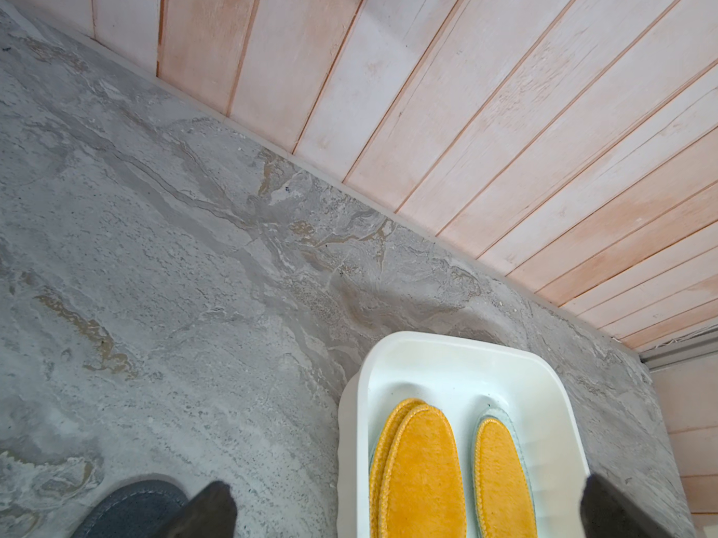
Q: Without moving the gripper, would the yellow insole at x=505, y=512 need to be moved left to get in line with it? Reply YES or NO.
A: YES
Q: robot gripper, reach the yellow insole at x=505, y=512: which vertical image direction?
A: Down
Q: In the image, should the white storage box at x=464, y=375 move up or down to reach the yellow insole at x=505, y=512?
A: Down
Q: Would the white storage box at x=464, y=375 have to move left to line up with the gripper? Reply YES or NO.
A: YES
